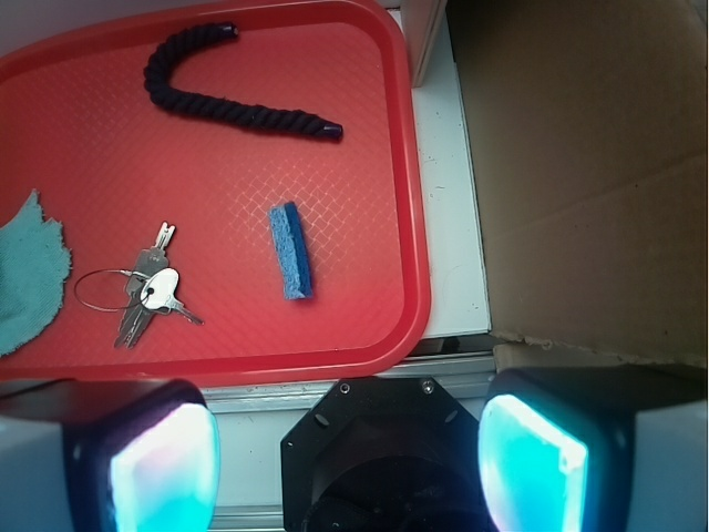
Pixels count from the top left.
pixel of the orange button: orange button not visible
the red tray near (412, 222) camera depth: 28 cm
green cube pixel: not in frame
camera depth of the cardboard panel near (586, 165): 16 cm
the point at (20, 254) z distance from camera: 30 cm
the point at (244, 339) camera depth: 29 cm
